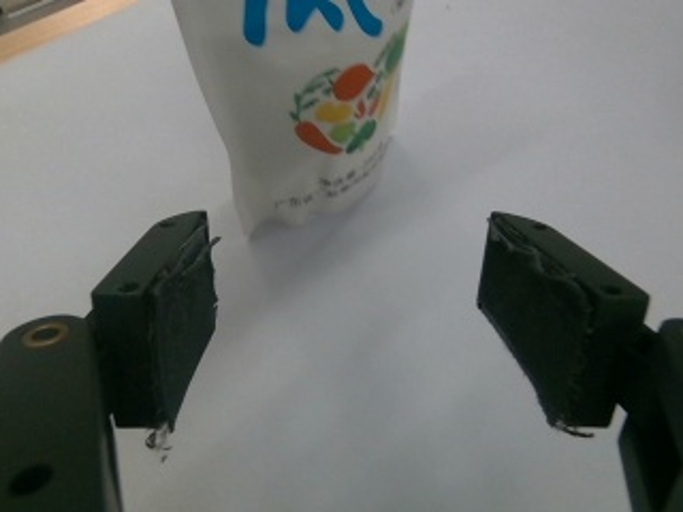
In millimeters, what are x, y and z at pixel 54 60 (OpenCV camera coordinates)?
(-160, -109, 247)

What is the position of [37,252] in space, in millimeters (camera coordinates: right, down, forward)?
(-130, -1, 189)

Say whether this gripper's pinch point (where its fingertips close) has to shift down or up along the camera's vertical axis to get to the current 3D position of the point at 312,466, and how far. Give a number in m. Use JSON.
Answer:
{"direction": "down", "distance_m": 0.065}

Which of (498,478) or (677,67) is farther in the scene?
(677,67)

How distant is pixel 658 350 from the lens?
2.81 inches

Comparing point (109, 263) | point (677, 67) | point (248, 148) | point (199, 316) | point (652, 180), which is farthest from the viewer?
point (677, 67)

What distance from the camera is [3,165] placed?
0.211 m

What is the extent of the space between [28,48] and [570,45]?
0.327 meters

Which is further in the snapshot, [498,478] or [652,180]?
[652,180]

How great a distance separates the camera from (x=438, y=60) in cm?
25.4

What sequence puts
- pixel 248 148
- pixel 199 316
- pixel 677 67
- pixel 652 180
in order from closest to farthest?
1. pixel 199 316
2. pixel 248 148
3. pixel 652 180
4. pixel 677 67

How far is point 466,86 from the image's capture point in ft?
0.804

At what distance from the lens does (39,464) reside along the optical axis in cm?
4.9

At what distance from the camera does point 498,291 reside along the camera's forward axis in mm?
103

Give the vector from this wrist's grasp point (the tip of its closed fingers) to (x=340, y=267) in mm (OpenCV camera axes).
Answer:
(-5, -2, 79)

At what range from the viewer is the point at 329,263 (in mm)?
192

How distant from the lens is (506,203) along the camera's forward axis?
0.211 metres

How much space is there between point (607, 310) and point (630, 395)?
0.048 ft

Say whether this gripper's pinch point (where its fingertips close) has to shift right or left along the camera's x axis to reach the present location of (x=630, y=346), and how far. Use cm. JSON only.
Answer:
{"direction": "right", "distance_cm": 4.3}

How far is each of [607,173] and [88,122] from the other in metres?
0.254

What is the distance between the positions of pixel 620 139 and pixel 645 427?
20.2cm

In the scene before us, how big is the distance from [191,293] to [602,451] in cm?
15.3

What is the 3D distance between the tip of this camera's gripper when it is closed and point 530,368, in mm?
42

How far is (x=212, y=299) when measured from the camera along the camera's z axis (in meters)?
0.100

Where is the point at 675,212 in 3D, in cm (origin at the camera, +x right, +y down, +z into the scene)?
(14.9, -2.0, 21.3)

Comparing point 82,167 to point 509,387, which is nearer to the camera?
point 509,387

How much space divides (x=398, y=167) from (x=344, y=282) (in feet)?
0.213
